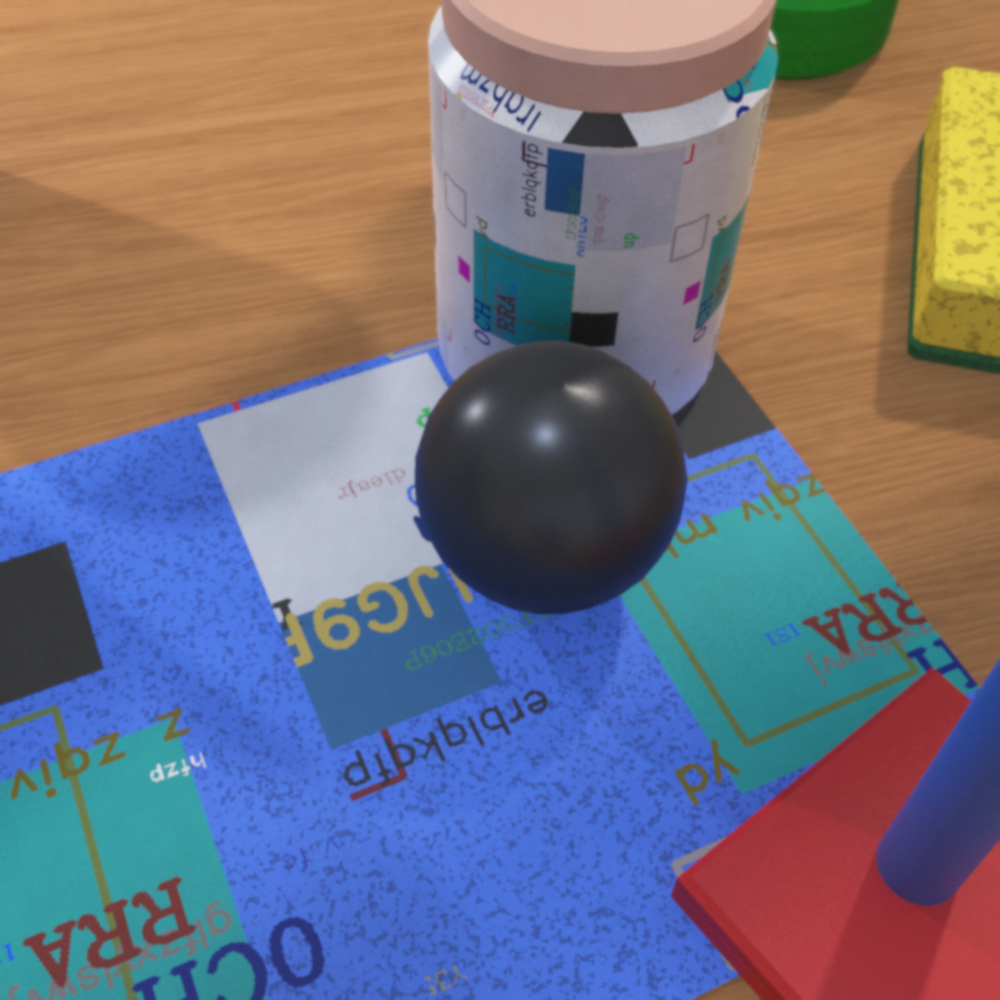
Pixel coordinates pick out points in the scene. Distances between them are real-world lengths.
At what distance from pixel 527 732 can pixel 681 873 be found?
4.9 centimetres

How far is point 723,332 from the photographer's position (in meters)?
0.39

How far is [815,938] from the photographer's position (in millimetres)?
254

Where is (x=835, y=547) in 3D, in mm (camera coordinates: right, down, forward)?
(91, 13, 334)

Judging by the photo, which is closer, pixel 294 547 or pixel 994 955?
pixel 994 955

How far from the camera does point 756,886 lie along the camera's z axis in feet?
0.85

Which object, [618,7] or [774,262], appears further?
[774,262]

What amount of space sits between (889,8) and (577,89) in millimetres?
251

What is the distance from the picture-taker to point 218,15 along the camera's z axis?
0.49 m

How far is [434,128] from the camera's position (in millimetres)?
305

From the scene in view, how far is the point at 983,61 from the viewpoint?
0.48 metres

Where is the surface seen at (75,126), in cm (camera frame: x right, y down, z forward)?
(-15.2, -13.4, 44.4)

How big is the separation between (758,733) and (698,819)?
0.091ft

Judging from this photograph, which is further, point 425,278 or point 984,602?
point 425,278

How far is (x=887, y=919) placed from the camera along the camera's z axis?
257 millimetres

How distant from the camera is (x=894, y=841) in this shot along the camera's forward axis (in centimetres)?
25.3

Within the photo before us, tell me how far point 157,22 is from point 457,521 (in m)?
0.31
